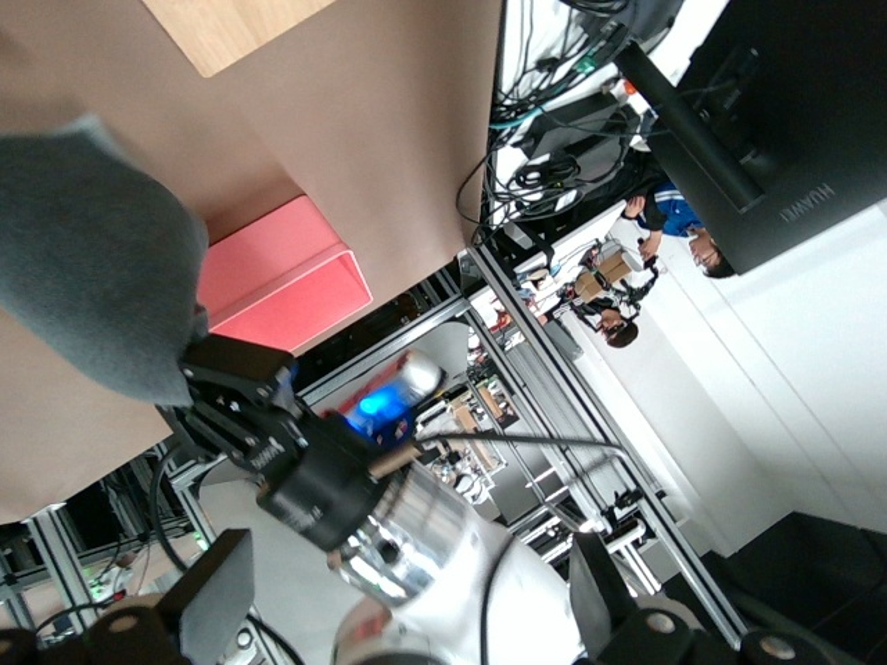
sideways + vertical offset from gripper axis to the dark grey cloth at pixel (103, 250)
left by 22.7cm, then up by 10.5cm
How far forward, along the gripper's axis, is the dark grey cloth at pixel (103, 250) from the tips of the jaws?
21.1cm
